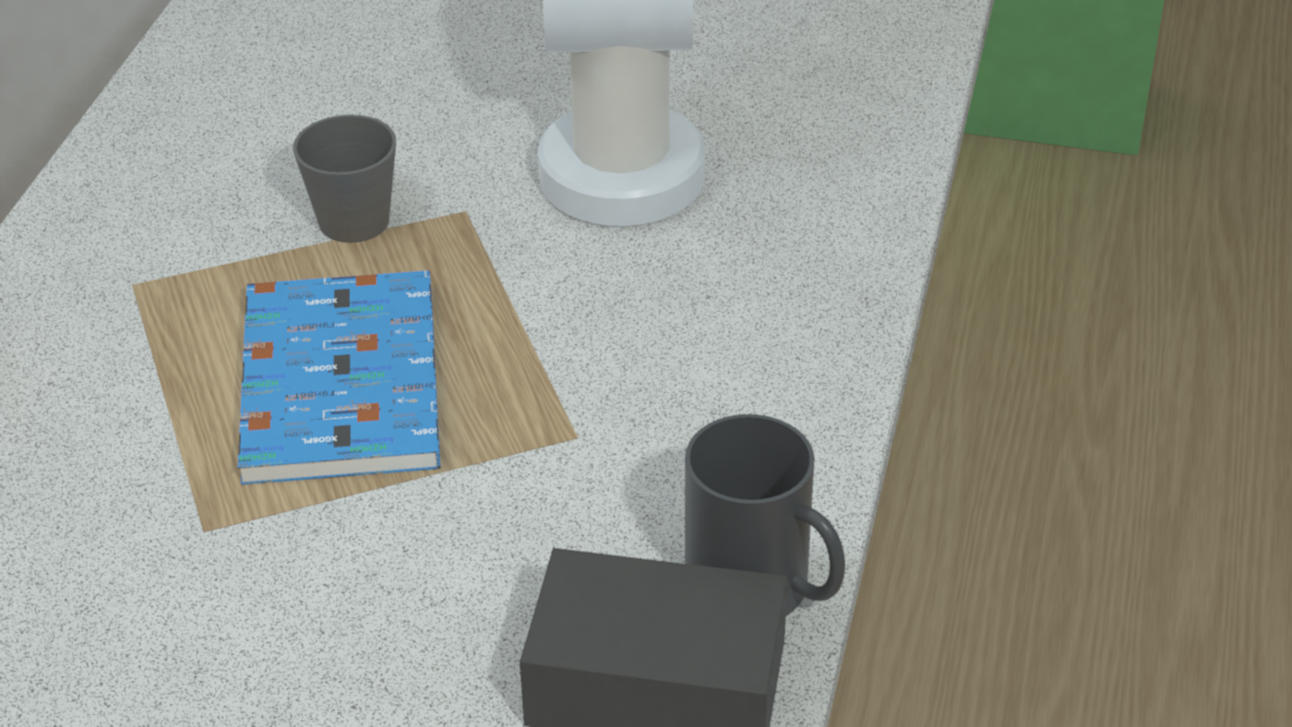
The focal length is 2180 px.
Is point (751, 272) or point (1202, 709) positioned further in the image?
point (1202, 709)

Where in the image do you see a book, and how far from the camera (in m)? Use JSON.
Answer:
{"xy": [339, 378], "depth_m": 1.577}

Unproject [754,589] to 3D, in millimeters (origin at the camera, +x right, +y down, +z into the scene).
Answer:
(68, 141, 1357)

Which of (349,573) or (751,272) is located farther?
(751,272)

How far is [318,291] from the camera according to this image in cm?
165.3

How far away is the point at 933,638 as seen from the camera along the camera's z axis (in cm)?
265.3

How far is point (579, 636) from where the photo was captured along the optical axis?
1.330 meters

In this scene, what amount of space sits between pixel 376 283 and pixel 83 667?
1.308 ft

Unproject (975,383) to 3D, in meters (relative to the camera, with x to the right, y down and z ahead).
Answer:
(0.456, 0.027, 3.004)

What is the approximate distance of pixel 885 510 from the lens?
2.819m

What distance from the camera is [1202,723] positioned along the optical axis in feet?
8.364

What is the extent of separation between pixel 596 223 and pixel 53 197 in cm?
44.7

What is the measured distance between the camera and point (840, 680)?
260.4 centimetres

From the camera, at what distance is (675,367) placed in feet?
5.279

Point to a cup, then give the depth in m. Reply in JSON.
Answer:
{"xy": [348, 174], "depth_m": 1.667}

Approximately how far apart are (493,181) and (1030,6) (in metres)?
1.690

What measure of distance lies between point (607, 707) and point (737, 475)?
192 mm

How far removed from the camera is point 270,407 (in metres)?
1.554

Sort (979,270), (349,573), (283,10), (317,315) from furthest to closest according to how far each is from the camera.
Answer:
(979,270) > (283,10) > (317,315) > (349,573)
